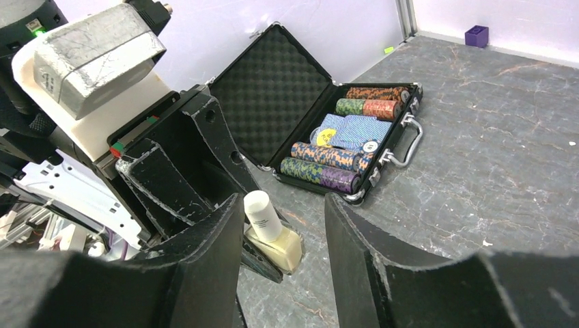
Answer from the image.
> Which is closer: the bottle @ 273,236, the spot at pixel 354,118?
The bottle @ 273,236
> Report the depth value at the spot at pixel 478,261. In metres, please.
0.035 metres
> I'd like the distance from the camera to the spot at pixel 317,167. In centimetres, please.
55.8 centimetres
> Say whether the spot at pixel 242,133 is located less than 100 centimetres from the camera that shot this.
Yep
